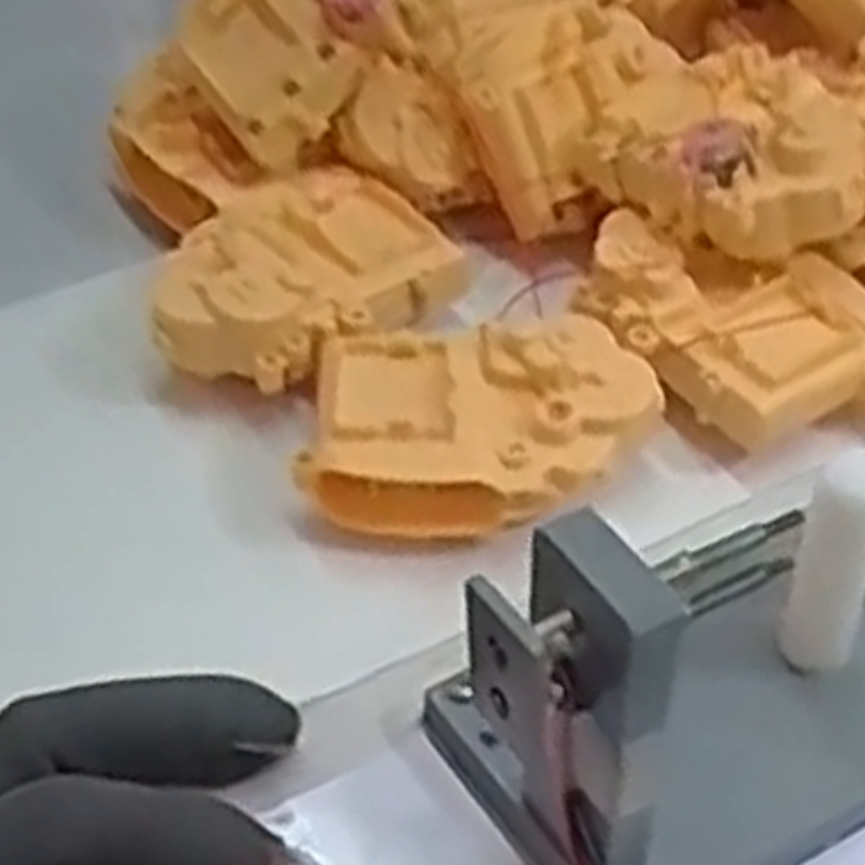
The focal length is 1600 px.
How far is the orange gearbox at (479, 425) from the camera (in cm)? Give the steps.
Endpoints: (302, 453), (662, 416)
Actual size ≈ 10.1 cm
Size in pixels = √((662 - 302)² + (453 - 416)²) = 362 px
Depth = focal length × actual size / size in pixels = 1600 × 10.1 / 362 = 44.6 cm
